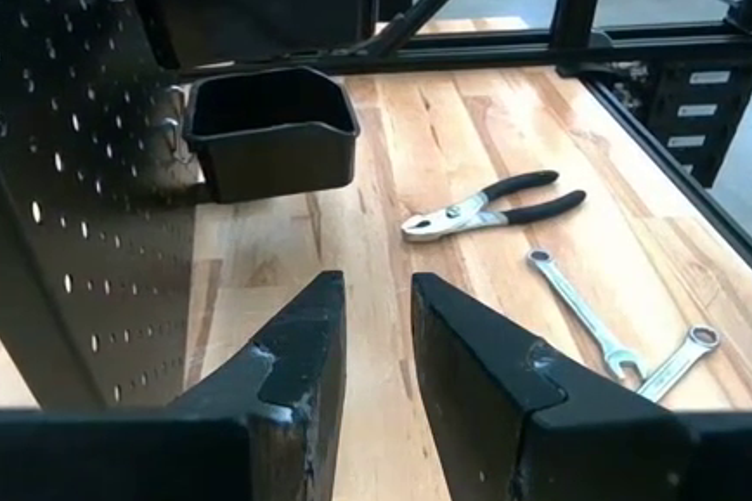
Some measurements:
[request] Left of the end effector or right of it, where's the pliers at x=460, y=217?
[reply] right
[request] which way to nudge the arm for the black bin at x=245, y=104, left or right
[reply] left
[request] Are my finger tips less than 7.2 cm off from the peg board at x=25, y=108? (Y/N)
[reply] N
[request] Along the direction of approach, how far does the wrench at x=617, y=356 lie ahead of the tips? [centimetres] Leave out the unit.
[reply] 16.8
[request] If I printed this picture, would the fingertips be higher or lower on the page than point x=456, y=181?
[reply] lower
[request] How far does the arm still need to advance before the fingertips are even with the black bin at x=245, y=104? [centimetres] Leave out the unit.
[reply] 31.4
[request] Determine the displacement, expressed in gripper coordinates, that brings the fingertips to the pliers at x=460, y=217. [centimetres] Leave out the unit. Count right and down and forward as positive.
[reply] (8.2, 9.5, 28.6)
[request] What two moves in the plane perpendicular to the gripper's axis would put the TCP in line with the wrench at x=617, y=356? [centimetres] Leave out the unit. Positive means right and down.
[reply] (14.9, 13.2)
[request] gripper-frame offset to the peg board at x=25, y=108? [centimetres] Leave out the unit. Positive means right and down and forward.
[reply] (-8.7, -3.0, 4.3)
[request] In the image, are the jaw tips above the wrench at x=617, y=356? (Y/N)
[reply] Y
